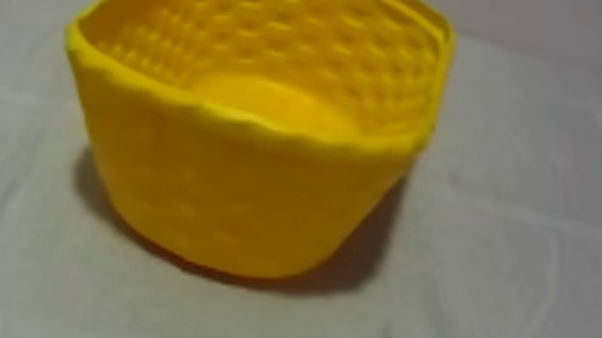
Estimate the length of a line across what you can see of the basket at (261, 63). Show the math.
Real span: about 16.1 cm
Edge pixels: (70, 60), (416, 153)
Span in the image = sqrt((416 - 70)^2 + (153 - 60)^2) = 358 px
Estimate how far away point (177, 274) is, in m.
0.34
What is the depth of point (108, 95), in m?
0.28
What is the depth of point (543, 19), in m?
0.63
